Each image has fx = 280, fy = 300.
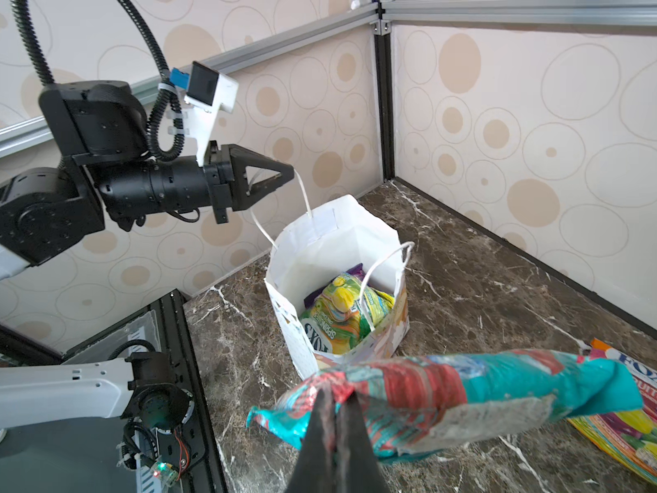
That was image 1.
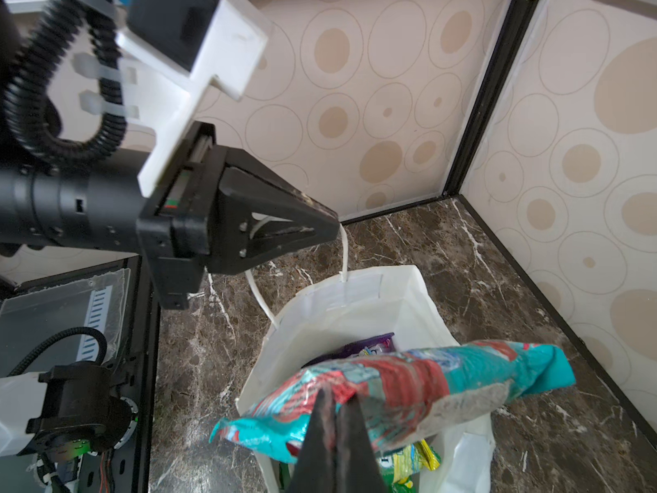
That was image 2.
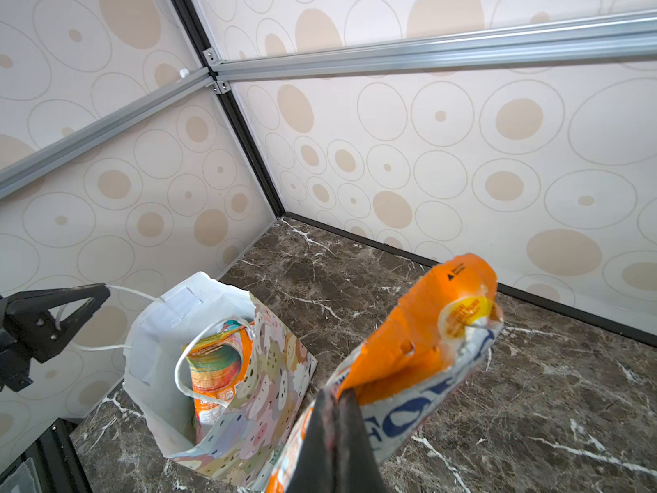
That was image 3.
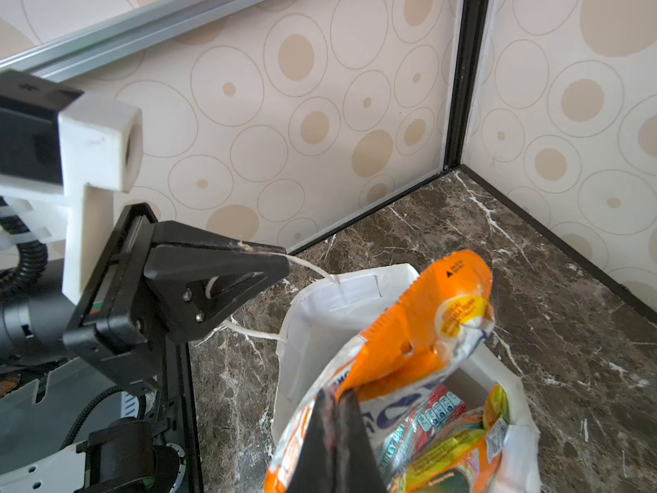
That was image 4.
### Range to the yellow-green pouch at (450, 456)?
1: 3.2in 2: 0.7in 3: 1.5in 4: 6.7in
4

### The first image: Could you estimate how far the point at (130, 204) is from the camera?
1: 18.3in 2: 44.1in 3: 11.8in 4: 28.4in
3

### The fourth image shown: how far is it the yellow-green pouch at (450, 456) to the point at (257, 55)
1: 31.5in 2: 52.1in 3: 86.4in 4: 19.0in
4

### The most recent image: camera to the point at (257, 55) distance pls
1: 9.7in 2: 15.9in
2

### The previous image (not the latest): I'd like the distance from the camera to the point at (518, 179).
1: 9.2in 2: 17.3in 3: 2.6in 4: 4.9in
2

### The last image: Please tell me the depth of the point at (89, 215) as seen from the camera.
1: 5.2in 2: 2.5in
1

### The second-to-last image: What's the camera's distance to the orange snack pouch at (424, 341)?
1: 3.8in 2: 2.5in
1

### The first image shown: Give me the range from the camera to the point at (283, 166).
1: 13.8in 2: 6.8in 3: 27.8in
1

